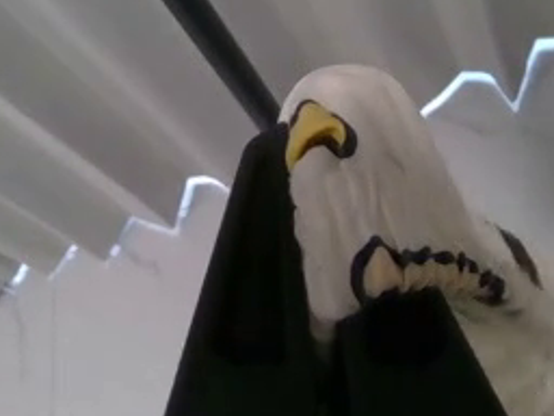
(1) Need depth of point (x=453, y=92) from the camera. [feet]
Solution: 4.6 ft
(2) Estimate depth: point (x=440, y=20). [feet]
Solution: 4.1 ft
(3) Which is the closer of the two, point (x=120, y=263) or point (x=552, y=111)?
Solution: point (x=552, y=111)
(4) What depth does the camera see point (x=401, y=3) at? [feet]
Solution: 3.9 ft
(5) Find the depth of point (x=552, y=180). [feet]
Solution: 4.2 ft
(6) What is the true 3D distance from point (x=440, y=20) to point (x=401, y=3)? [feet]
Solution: 0.3 ft
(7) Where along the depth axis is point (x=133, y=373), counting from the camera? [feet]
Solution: 4.7 ft
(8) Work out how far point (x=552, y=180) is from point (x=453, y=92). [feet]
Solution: 0.9 ft
